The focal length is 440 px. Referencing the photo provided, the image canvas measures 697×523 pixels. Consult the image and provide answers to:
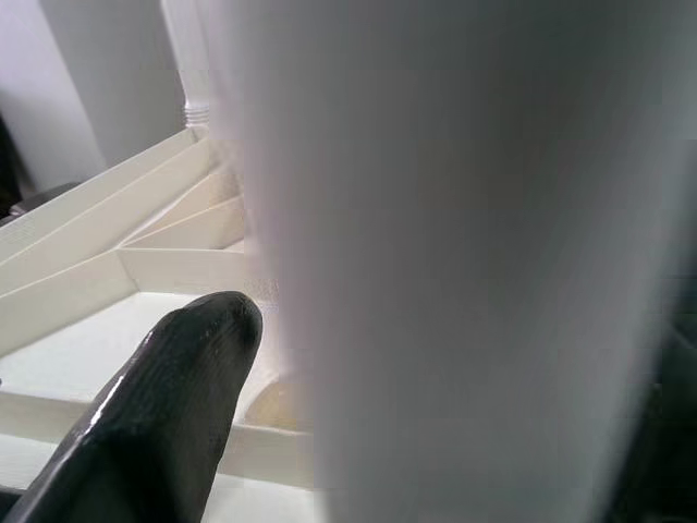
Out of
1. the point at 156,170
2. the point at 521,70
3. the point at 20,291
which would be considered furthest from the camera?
the point at 156,170

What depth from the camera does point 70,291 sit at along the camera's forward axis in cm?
27.5

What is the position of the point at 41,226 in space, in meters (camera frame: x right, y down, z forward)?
(-0.256, -0.023, 0.356)

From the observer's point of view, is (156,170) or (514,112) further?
(156,170)

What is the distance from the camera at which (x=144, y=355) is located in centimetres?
6.9

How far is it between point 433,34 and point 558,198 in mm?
25

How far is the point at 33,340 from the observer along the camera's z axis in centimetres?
25.9

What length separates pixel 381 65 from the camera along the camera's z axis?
0.167 ft

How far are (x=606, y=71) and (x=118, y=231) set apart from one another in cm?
38.6

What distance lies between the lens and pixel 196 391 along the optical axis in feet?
0.207

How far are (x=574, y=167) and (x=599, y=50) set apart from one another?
1.3 cm

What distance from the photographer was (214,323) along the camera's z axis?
0.245 feet

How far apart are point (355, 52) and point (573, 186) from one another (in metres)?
0.032

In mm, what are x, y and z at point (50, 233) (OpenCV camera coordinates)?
(-252, -17, 360)

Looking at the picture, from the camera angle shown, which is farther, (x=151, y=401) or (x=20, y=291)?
(x=20, y=291)

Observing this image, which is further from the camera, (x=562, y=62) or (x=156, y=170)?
(x=156, y=170)

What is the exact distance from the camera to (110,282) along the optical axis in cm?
29.0

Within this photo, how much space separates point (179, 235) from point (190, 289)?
0.045m

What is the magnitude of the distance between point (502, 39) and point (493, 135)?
10 millimetres

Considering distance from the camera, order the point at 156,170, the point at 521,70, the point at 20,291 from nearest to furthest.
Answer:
the point at 521,70 < the point at 20,291 < the point at 156,170

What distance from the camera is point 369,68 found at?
52mm

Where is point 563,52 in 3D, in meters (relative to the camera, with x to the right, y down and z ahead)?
(0.023, -0.022, 0.048)

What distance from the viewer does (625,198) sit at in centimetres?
6.1
